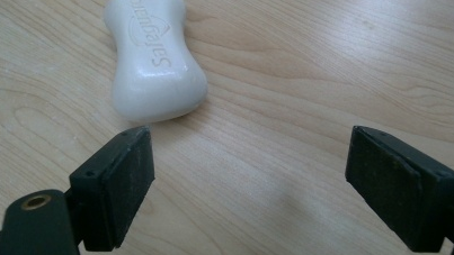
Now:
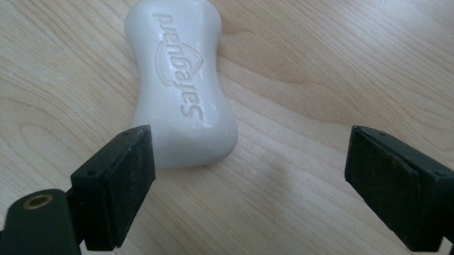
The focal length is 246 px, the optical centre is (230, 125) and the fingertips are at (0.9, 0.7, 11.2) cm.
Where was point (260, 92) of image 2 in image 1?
[228, 61]
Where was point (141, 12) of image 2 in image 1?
out of view
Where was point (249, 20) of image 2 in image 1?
[212, 10]
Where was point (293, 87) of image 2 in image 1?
[256, 54]
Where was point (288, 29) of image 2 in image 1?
[247, 12]
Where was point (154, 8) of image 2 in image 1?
out of view
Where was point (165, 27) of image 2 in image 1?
[135, 6]
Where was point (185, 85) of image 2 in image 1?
[155, 44]
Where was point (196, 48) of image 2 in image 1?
[162, 18]
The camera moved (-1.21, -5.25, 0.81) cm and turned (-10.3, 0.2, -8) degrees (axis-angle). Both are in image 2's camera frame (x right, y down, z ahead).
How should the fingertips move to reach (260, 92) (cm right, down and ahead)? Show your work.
Same point in image 1: (228, 61)
Lens distortion: small
With the camera's turn undone = (228, 61) rotated by (10.3, -0.2, 8) degrees = (240, 11)
Disparity in y = 11 − 92 = -81 px
Pixels from centre = 11 − 125 = -114 px
Depth = (focal length × move down − pixels from centre × move ahead) / disparity = (246 × (-5.25) − (-114) × 0.81) / (-81) = (-1291.5 − (-92.34)) / (-81) = -1199.16 / (-81) = 14.8 cm
Right of the camera = (x − centre x) × depth / focal length = (260 − 230) × 14.8 / 246 = 1.8 cm
Down from the camera = (y − centre y) × depth / focal length = (92 − 125) × 14.8 / 246 = -2.0 cm
From the fingertips = (right, down, depth) − fingertips = (1.8, -2.0, 14.8) − (0.9, 0.7, 11.2) = (0.9, -2.7, 3.6) cm
Between the fingers? no
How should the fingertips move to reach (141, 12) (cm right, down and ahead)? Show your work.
Same point in image 1: out of view, so can't triangulate
Estimated depth ≈ 12.0 cm
Right of the camera = (x − centre x) × depth / focal length = (141 − 230) × 12.0 / 246 = -4.3 cm
Down from the camera = (y − centre y) × depth / focal length = (12 − 125) × 12.0 / 246 = -5.5 cm
From the fingertips = (right, down, depth) − fingertips = (-4.3, -5.5, 12.0) − (0.9, 0.7, 11.2) = (-5.2, -6.2, 0.8) cm
Between the fingers? no
